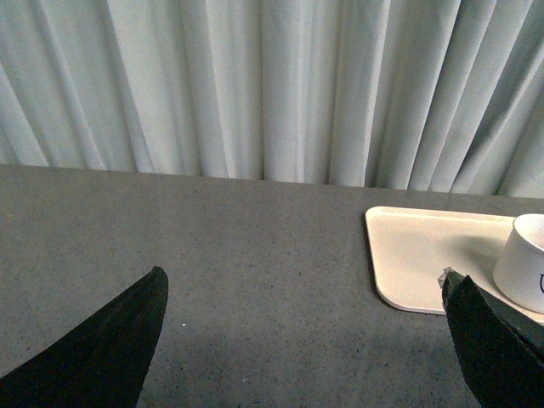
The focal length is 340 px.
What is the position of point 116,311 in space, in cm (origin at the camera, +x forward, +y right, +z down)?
(7.8, -3.6, 2.4)

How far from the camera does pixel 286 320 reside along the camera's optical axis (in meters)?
0.382

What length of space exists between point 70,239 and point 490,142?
2.308ft

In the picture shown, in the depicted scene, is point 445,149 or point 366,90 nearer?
point 366,90

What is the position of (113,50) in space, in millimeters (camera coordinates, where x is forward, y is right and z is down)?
(556, -262, -262)

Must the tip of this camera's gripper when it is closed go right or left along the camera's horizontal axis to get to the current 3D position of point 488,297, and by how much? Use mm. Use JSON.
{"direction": "right", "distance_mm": 46}

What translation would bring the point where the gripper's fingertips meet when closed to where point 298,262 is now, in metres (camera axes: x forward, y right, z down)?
(0.371, 0.029, 0.053)

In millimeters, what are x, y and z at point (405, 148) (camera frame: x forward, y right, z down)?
(605, 238, -109)

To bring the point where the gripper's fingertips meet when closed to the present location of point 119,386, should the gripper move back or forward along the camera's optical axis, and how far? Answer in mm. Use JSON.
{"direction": "back", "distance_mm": 25}

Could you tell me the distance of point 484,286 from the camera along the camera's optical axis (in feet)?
1.421

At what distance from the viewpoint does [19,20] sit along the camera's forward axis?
0.564 meters

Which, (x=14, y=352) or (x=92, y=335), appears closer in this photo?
(x=92, y=335)

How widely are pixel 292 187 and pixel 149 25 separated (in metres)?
0.378

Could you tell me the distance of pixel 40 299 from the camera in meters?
0.402

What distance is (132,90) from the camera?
0.584m

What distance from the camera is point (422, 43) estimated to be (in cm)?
50.5

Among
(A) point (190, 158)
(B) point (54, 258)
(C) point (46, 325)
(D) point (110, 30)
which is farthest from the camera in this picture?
(A) point (190, 158)

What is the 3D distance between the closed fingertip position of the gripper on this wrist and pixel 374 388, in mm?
274

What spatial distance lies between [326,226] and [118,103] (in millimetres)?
449

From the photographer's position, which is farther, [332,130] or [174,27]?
[332,130]

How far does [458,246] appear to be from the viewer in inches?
19.90

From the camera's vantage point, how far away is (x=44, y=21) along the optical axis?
0.546 metres

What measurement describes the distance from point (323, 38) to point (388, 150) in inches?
9.15

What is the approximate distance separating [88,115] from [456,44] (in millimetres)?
645

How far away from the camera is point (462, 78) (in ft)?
1.682

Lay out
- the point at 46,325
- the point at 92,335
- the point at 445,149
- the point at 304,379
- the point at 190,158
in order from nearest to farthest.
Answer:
1. the point at 92,335
2. the point at 304,379
3. the point at 46,325
4. the point at 445,149
5. the point at 190,158

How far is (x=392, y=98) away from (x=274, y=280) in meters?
0.384
